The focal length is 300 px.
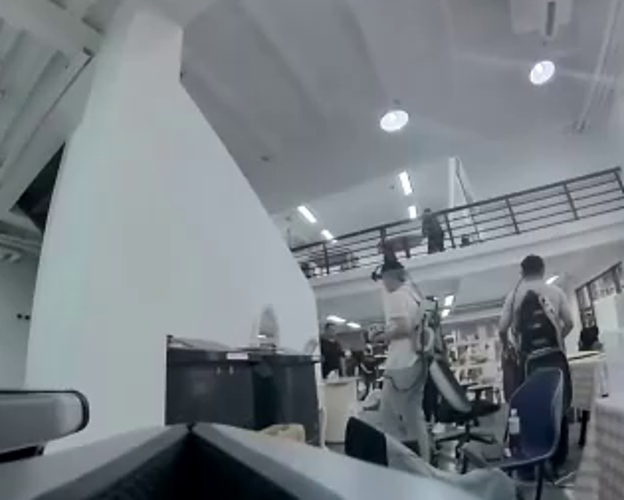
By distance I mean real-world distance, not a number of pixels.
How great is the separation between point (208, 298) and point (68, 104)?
160.6cm

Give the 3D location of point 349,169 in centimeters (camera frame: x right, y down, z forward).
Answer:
(91.1, -184.7, 727.0)

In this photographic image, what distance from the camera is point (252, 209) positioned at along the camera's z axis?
129.91 inches

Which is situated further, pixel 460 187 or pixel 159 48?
pixel 460 187

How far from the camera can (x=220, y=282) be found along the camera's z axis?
2.312 metres

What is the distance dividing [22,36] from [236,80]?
14.640 ft

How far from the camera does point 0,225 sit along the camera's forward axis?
2.159 meters

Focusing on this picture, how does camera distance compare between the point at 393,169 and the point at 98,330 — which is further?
the point at 393,169

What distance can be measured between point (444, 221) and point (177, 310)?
19.327 ft

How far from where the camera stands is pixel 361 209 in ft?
24.709

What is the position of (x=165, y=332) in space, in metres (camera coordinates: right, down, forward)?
(-0.340, 0.198, 0.636)

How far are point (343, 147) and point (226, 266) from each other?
202.58 inches

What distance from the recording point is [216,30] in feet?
13.425

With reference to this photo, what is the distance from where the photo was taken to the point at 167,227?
2.389 feet

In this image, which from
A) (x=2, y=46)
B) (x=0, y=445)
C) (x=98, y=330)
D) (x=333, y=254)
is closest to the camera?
(x=0, y=445)

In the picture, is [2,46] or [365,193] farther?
[365,193]

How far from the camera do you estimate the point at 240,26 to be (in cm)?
417.5

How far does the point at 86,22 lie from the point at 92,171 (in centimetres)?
127.0

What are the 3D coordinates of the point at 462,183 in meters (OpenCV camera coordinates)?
(3.277, -1.413, 6.695)

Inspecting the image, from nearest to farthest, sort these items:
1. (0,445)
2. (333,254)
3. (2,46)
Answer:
(0,445) → (2,46) → (333,254)

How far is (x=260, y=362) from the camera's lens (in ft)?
4.381

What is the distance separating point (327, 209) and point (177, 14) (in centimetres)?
662.2

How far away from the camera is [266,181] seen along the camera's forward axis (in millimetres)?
7311
